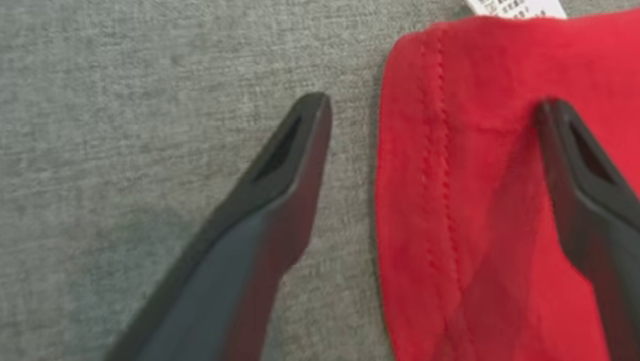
> I'd like the distance from the camera to pixel (95, 144). (in cm) Digits only.
11.2
> What is the depth value of pixel (482, 10) (cm)? Digits only.
12.2
> Camera-to-pixel (512, 355) range (cm)? Digits only.
11.7
> I want to know how far pixel (472, 192) is from the camera. (in cm) Digits only.
11.7
> How far is pixel (377, 279) from me, looking through this camera (cm)? Digits only.
11.8
